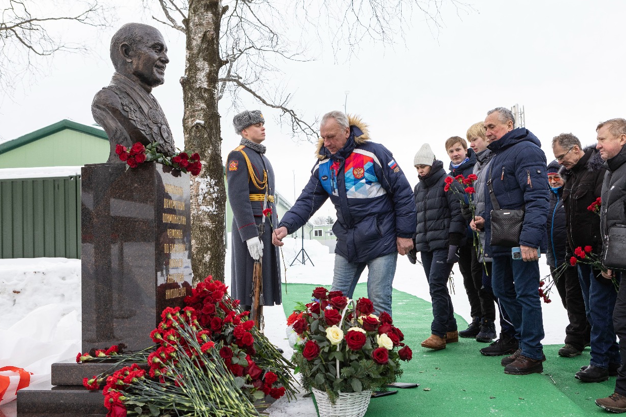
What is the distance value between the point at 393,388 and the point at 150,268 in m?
2.00

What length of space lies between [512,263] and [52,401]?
366cm

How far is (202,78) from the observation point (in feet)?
24.2

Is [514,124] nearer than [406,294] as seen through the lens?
Yes

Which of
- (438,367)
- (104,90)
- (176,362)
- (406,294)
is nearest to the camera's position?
(176,362)

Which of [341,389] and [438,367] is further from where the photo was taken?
[438,367]

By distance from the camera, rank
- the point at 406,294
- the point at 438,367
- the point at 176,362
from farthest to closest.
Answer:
the point at 406,294 > the point at 438,367 > the point at 176,362

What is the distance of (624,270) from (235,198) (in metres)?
3.26

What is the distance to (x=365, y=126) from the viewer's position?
15.3 ft

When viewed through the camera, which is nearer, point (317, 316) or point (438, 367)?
point (317, 316)

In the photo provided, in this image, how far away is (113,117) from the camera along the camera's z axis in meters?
4.09

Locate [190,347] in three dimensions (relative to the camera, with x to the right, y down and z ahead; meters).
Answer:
(-0.74, 0.84, 3.41)

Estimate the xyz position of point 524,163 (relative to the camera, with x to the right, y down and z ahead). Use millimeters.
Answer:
(1745, -372, 4623)

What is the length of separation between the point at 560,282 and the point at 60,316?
17.8ft

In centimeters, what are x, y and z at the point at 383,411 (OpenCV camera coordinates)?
(47, 135, 374)

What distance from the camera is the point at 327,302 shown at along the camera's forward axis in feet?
12.2

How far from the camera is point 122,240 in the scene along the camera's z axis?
3890mm

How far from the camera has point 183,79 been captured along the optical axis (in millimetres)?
7413

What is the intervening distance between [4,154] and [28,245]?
4610mm

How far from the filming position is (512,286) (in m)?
4.98

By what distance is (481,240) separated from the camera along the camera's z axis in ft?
18.5

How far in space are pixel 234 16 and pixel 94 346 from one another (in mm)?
9520

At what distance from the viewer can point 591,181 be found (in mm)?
4813
